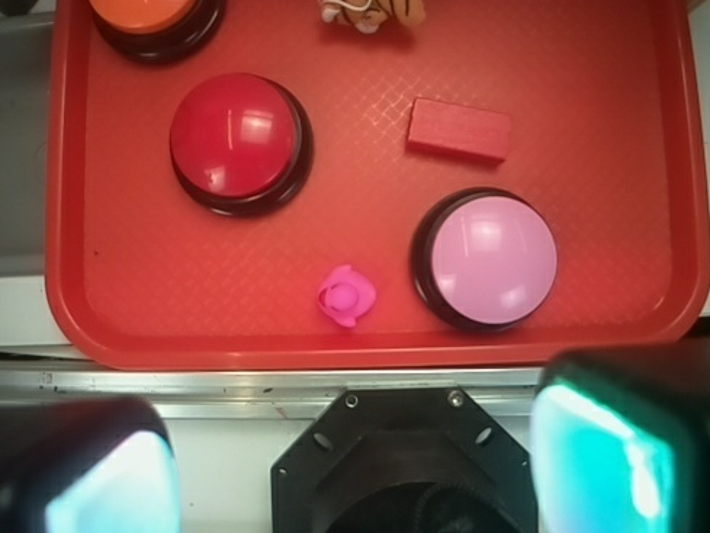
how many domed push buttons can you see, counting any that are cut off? there are three, one of them cut off at the top.
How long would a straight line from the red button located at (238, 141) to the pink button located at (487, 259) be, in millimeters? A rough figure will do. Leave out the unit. 150
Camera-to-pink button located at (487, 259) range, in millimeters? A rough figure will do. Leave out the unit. 259
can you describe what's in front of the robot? there's a red tray holding some round domed buttons with dark bases, a red block, a small bright pink thing and part of a striped orange toy at the top edge. below the tray there's a metal rail and a black mount, with blurry gripper fingers on either side.
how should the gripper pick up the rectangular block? close the fingers on its two long sides near the middle, then lift it straight up.
